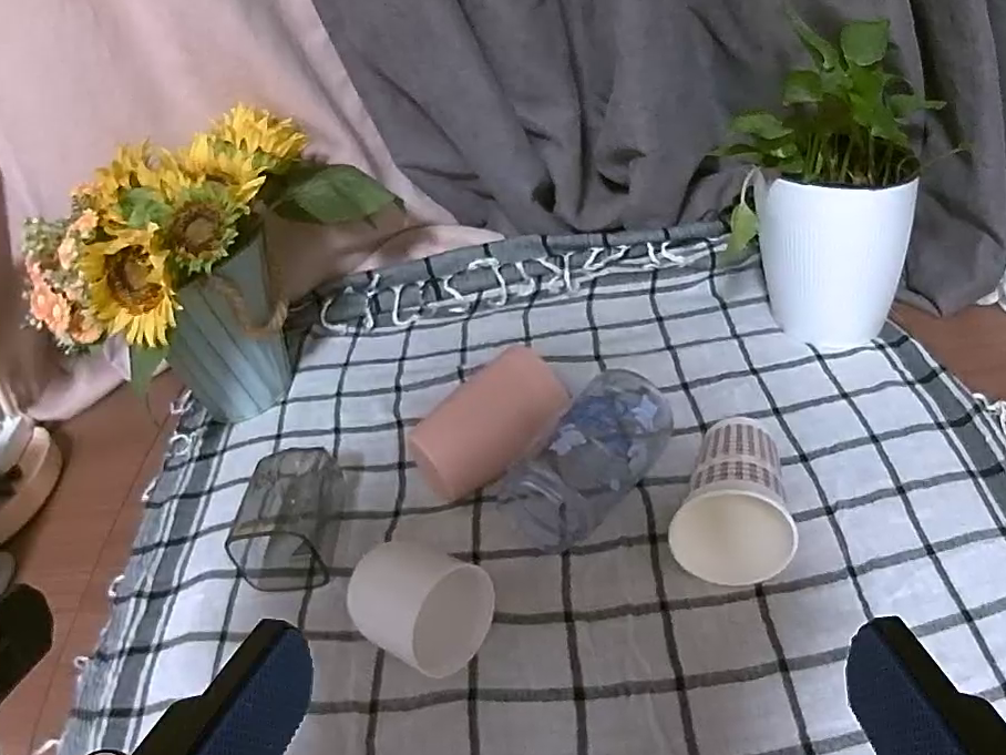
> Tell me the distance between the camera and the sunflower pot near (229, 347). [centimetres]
54.8
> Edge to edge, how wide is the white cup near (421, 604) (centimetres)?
8.5
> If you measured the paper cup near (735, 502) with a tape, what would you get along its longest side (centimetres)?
9.8
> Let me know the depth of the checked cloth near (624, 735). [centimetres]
33.3
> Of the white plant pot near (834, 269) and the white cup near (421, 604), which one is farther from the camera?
white plant pot
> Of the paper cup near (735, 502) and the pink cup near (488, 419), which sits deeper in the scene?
pink cup
